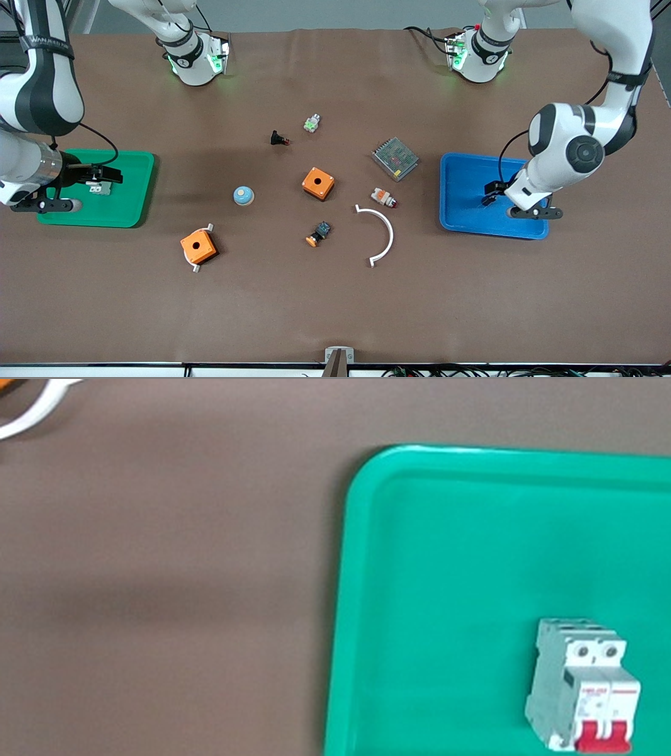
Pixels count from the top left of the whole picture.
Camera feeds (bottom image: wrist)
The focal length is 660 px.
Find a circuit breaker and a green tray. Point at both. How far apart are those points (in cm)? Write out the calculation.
Circuit breaker: pixel (583, 685), depth ~ 38.0 cm
Green tray: pixel (435, 503), depth ~ 40.9 cm
Offset across the image ~ 13.5 cm
Depth offset = 40.9 - 38.0 = 2.9 cm
Distance = sqrt(offset across the image**2 + depth offset**2) = sqrt(13.5**2 + 2.9**2) = 13.8 cm
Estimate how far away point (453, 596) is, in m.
0.430
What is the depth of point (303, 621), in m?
0.435
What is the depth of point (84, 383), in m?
0.384
